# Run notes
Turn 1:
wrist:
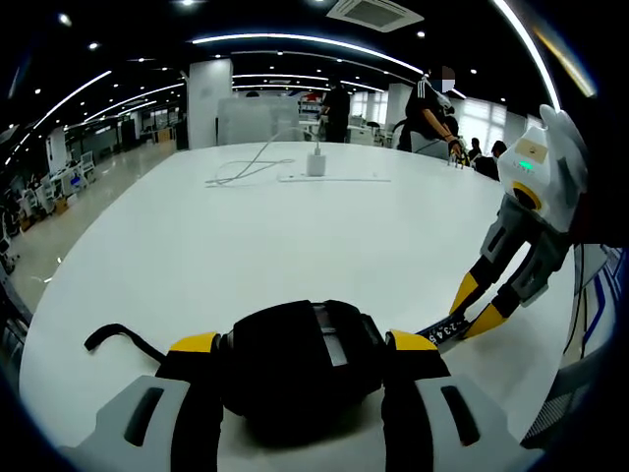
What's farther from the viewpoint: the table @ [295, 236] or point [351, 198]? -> point [351, 198]
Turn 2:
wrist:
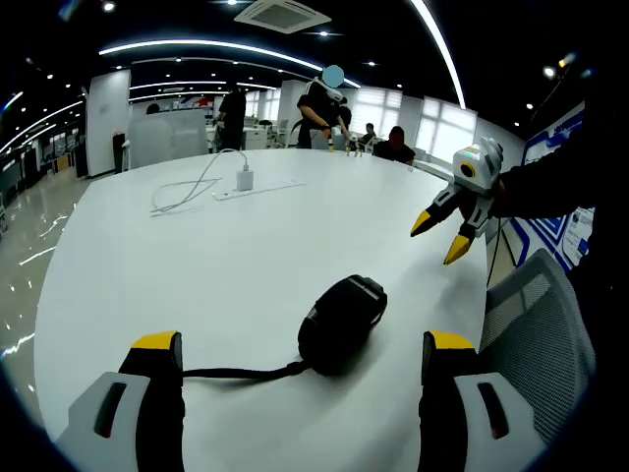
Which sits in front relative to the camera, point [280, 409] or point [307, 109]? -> point [280, 409]
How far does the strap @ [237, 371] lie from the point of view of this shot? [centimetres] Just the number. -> 14.2
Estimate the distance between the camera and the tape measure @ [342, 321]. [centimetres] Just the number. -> 14.3
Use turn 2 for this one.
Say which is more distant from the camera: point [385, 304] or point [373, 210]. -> point [373, 210]
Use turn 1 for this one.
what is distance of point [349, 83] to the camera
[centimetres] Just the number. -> 465.1
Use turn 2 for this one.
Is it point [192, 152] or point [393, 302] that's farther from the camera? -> point [192, 152]
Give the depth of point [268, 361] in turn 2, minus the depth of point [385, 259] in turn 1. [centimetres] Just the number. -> -7.7
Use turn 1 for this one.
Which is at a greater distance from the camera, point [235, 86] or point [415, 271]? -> point [235, 86]
